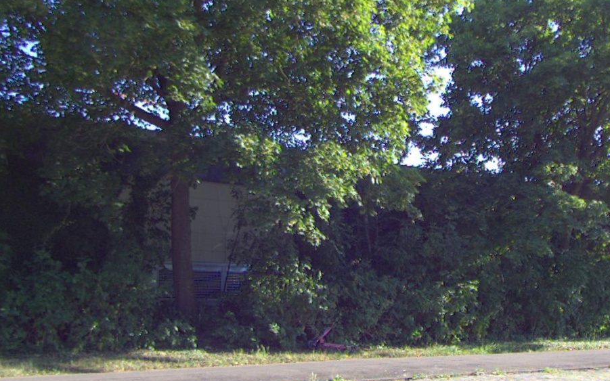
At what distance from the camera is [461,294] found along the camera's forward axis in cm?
1763

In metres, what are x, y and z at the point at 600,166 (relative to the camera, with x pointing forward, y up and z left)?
(19.96, 0.64, -8.69)

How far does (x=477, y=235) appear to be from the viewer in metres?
18.4

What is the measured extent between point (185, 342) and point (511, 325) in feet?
33.7

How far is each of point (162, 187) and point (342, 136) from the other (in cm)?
487

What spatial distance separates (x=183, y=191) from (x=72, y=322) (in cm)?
426

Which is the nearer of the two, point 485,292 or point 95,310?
point 95,310

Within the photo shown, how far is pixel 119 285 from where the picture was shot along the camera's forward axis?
13788mm

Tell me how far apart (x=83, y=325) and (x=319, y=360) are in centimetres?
458

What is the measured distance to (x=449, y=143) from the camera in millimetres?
20387

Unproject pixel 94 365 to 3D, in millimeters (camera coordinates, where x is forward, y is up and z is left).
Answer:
(11368, -2942, 3698)

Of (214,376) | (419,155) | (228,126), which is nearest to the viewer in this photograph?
(214,376)

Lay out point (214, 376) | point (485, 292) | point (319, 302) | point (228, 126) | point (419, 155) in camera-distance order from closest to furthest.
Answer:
point (214, 376) < point (228, 126) < point (319, 302) < point (485, 292) < point (419, 155)

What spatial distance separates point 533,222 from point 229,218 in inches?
350

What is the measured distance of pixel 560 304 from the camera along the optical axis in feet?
63.9

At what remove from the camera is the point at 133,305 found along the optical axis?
1416 cm

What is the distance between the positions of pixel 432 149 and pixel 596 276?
6.39 metres

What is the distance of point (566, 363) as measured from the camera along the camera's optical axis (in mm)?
13854

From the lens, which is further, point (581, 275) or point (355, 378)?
point (581, 275)

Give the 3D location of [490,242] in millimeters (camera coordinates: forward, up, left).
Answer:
(18368, -1379, -5105)

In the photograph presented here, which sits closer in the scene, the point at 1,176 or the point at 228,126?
the point at 228,126

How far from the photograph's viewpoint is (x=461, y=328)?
17.8m

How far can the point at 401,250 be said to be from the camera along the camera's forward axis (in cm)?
1717
